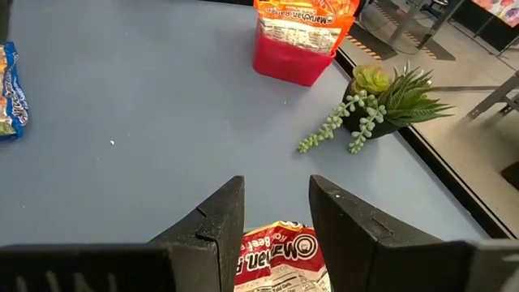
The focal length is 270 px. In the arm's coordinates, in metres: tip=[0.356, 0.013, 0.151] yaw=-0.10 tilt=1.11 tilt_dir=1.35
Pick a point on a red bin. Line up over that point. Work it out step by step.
Red bin: pixel (293, 59)
Where the gripper would land: (253, 241)
Error right in the image: about 0.074 m
Error up in the image: about 0.318 m
Image right, in the arm's axes = (cos(yaw), sin(yaw)) = (cos(-0.10), sin(-0.10)) = (0.995, -0.100)
Image up, in the arm's axes = (-sin(yaw), cos(yaw)) = (0.100, 0.995)
Move = error right * image right + error up * image up = 0.074 * (0.995, -0.100) + 0.318 * (0.100, 0.995) = (0.105, 0.309) m
Target = tip + move = (0.356, 0.013) + (0.105, 0.309) = (0.461, 0.322) m
Distance to move = sqrt(0.105^2 + 0.309^2) = 0.326 m
Lined up already (within 0.02 m)? 0.326 >= 0.02, so no
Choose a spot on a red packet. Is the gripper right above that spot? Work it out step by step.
Red packet: pixel (279, 259)
Where the gripper would land: (253, 241)
Error right in the image: about 0.020 m
Error up in the image: about -0.003 m
Image right, in the arm's axes = (cos(yaw), sin(yaw)) = (cos(-0.10), sin(-0.10)) = (0.995, -0.100)
Image up, in the arm's axes = (-sin(yaw), cos(yaw)) = (0.100, 0.995)
Move = error right * image right + error up * image up = 0.020 * (0.995, -0.100) + (-0.003) * (0.100, 0.995) = (0.020, -0.005) m
Target = tip + move = (0.356, 0.013) + (0.020, -0.005) = (0.376, 0.008) m
Distance to move = sqrt(0.020^2 + (-0.005)^2) = 0.021 m
Lined up (within 0.02 m)? 0.021 >= 0.02, so no
